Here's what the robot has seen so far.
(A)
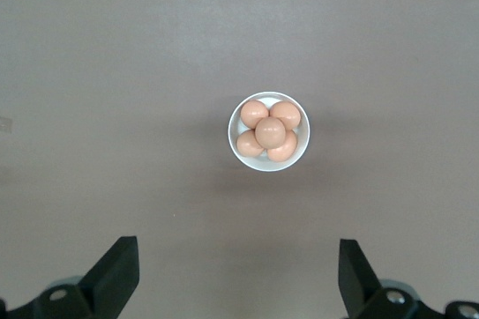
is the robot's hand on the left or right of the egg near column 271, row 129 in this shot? left
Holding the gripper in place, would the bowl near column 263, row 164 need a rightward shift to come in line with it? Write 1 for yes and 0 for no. 0
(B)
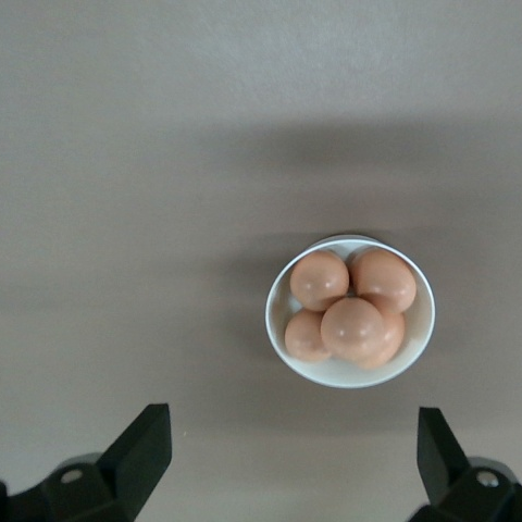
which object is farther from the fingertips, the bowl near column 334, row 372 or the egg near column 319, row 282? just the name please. bowl
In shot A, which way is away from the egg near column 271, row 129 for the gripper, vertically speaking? down
